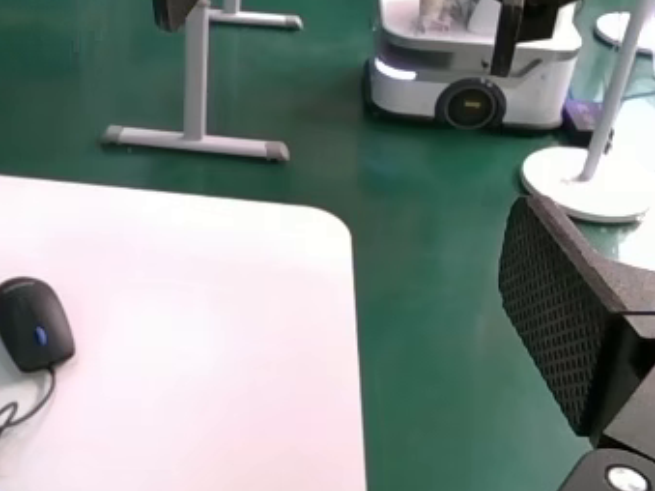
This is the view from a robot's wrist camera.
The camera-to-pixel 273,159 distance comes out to 8.3 ft.
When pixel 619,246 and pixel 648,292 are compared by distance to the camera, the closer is pixel 648,292.
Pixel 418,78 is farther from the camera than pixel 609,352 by 8.4 ft.
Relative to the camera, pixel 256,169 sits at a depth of 8.2 ft.
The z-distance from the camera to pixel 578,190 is 7.9 ft.
